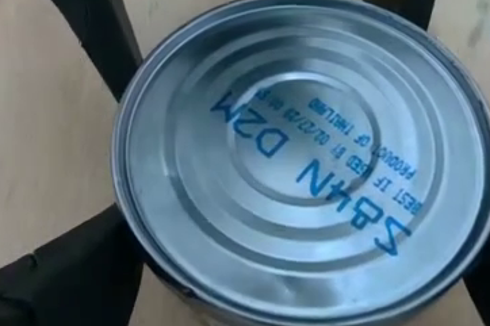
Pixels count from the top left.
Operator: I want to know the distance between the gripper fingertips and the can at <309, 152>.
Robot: 3.0cm.
